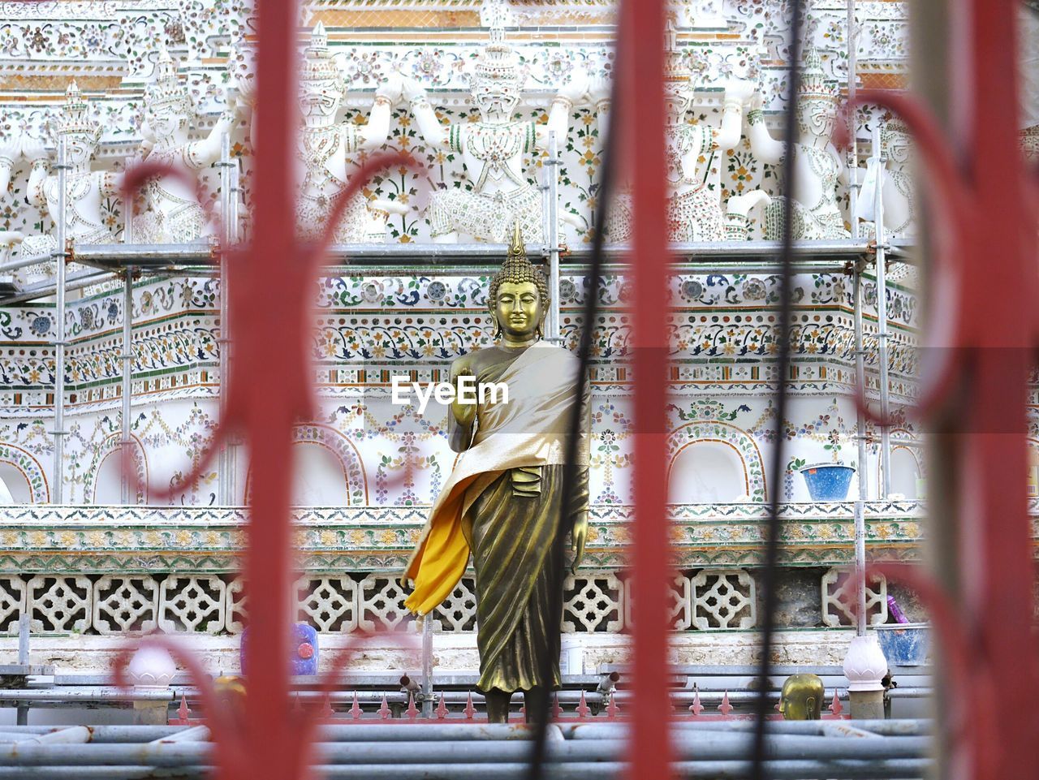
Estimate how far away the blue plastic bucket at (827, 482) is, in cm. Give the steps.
Endpoints: (800, 471), (855, 471)
Physical size ≈ 28.0 cm
Apparent size = 855 - 800 = 55 px
Focal length ≈ 3000 px
Depth = focal length * physical size / apparent size = 3000 * 28.0 / 55 = 1527.3 cm
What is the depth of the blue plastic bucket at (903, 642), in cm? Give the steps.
Endpoints: (880, 644), (930, 644)
Physical size ≈ 21.3 cm
Apparent size = 930 - 880 = 50 px
Depth = focal length * physical size / apparent size = 3000 * 21.3 / 50 = 1278.0 cm
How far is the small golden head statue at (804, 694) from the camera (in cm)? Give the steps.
Endpoints: (801, 673), (801, 720)
Physical size ≈ 13.1 cm
Apparent size = 720 - 673 = 47 px
Depth = focal length * physical size / apparent size = 3000 * 13.1 / 47 = 836.2 cm
